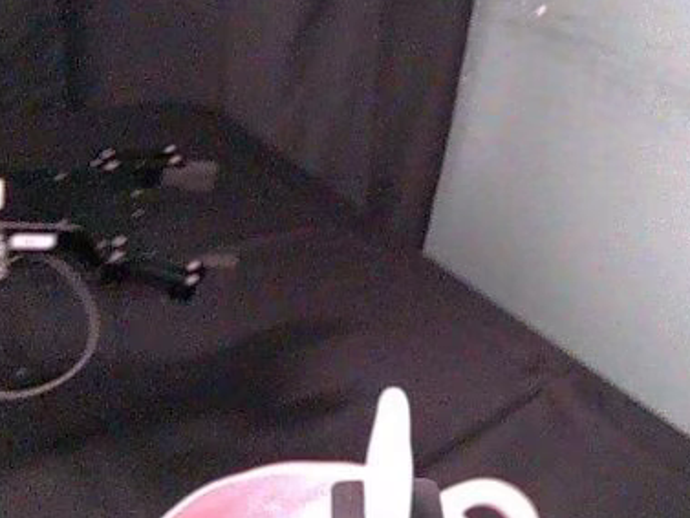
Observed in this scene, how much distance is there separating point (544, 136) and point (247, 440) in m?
0.61

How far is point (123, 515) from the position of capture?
0.38 metres

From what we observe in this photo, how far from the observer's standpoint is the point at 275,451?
1.428 ft

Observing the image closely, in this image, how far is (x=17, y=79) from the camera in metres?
0.79

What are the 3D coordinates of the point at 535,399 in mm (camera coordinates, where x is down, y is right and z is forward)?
(98, 133, 509)

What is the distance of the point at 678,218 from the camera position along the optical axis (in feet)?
2.59

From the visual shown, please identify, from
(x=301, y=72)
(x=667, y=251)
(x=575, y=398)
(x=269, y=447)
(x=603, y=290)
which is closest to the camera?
(x=269, y=447)

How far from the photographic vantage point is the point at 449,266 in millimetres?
1074

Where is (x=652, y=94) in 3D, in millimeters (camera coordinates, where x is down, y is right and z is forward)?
(-179, 333, 778)

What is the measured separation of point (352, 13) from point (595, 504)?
2.228 feet

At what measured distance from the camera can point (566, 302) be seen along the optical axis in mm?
930

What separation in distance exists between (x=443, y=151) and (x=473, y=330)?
47.7 centimetres

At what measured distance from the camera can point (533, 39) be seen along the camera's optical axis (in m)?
0.88

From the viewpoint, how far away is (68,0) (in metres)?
0.79

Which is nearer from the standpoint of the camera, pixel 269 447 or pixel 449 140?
pixel 269 447

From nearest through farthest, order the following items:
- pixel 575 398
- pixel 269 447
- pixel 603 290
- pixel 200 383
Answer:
pixel 269 447, pixel 200 383, pixel 575 398, pixel 603 290

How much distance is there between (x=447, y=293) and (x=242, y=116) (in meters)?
0.47

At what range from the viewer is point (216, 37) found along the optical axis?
893 millimetres

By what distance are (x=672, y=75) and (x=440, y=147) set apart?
321 millimetres

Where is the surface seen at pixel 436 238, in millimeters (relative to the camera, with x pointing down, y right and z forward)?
(-31, 137, 1084)

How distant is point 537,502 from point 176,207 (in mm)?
415

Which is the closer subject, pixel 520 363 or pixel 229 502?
pixel 229 502

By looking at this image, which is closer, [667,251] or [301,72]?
[667,251]
